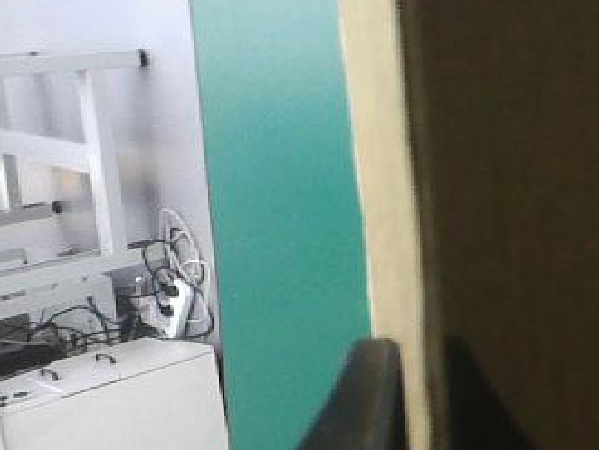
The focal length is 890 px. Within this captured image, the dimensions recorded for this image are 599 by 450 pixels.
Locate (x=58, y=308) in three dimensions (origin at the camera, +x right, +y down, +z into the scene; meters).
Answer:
(-0.672, 0.231, 2.661)

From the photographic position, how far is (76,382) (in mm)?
2280

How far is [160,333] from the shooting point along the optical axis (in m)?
2.431

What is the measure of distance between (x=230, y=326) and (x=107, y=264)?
200.9cm

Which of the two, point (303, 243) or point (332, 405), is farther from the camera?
point (303, 243)

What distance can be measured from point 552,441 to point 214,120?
16.60 inches

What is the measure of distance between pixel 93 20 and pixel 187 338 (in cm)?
97.5

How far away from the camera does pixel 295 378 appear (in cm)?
50.8

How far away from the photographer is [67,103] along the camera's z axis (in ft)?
8.998

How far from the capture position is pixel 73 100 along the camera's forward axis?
2705 millimetres

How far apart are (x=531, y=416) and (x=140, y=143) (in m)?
2.428

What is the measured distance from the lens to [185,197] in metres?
2.313

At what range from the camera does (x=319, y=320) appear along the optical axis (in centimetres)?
47.3

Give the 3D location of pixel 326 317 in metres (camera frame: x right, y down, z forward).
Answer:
(0.014, 0.048, 0.467)

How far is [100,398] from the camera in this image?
2.242 meters

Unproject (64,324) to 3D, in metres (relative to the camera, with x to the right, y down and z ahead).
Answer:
(-0.659, 0.279, 2.674)

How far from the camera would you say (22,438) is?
2198mm

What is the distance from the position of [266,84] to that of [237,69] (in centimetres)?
3.3

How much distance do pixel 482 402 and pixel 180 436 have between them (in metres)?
2.324

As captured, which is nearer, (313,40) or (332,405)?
(332,405)
